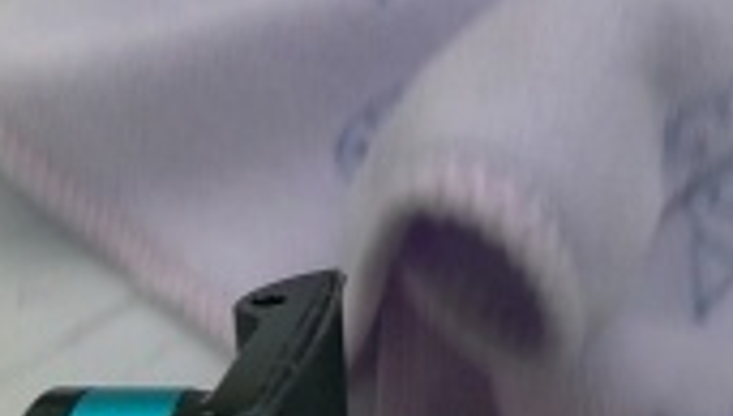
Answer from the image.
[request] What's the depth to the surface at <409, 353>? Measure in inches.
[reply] 4.6 inches
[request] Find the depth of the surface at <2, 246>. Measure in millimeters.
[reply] 167 millimeters
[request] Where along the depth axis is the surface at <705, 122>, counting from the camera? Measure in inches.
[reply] 5.2 inches
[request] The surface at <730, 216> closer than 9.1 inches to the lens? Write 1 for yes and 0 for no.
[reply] 1
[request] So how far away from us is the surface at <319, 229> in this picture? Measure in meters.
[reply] 0.140 meters
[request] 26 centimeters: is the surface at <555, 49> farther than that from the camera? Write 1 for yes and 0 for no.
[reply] 0
